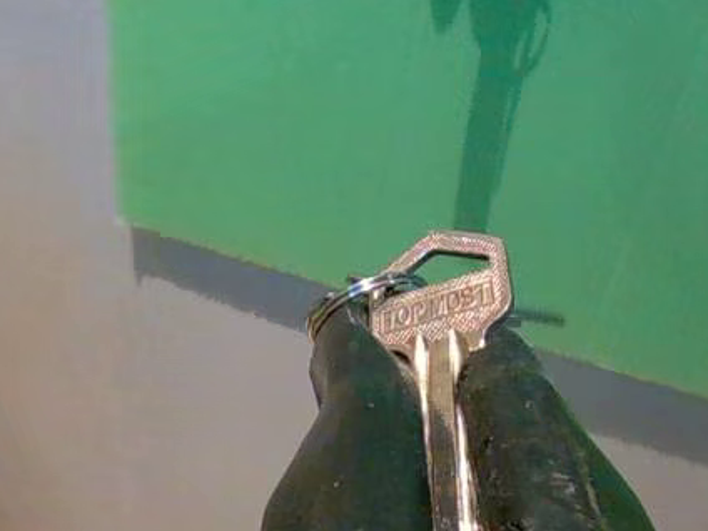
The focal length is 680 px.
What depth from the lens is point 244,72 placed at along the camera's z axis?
0.34m

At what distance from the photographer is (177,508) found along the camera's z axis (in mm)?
555

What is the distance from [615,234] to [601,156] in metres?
0.04

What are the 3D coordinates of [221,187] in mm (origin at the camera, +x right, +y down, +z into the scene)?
(-73, -42, 373)

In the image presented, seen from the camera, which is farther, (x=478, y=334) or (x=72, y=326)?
(x=72, y=326)

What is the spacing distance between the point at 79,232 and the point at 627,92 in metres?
0.33

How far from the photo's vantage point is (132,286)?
1.448 feet

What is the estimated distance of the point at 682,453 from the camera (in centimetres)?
36.5

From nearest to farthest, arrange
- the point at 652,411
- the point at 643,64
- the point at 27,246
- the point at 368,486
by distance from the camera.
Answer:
the point at 368,486 < the point at 643,64 < the point at 652,411 < the point at 27,246

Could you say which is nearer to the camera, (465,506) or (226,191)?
(465,506)

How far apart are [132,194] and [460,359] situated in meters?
0.35

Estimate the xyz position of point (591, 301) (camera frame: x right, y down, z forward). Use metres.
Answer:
(0.117, 0.018, 0.333)

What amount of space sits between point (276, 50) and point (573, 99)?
0.14 metres

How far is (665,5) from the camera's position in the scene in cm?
26.6

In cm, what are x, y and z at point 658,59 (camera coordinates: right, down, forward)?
(12.3, -8.3, 27.5)

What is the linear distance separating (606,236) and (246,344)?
0.752ft

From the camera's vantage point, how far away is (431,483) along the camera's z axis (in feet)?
0.22

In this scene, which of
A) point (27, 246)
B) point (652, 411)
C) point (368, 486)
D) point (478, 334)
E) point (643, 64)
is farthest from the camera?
point (27, 246)

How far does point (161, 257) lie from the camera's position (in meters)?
0.42

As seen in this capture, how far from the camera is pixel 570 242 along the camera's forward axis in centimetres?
32.3

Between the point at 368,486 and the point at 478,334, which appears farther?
the point at 478,334

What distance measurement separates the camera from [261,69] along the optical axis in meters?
0.33

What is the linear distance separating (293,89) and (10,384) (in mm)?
373
